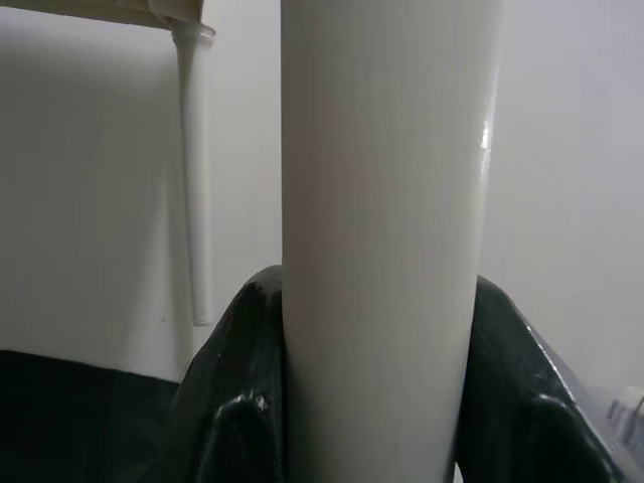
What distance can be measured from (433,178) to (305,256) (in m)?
0.022

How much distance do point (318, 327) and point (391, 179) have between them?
0.025m

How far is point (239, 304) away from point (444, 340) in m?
0.035

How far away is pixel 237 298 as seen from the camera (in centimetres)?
7.3

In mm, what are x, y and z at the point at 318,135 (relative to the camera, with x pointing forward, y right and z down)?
(60, 0, -15)

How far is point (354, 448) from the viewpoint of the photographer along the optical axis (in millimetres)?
63

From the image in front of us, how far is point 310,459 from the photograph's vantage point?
0.221ft

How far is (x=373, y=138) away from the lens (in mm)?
57

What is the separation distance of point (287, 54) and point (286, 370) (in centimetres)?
5.1

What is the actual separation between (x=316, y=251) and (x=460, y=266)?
2.2 centimetres

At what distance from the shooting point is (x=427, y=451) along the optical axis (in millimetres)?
64

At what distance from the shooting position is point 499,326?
6.4 cm

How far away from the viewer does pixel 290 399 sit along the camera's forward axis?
6.9 cm

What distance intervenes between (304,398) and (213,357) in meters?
0.016

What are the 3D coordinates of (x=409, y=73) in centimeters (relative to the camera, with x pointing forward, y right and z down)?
(5.6, 1.2, -2.3)

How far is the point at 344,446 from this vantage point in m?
0.064

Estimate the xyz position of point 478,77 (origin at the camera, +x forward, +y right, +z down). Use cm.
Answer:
(6.1, 2.3, -2.4)

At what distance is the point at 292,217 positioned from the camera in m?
0.065
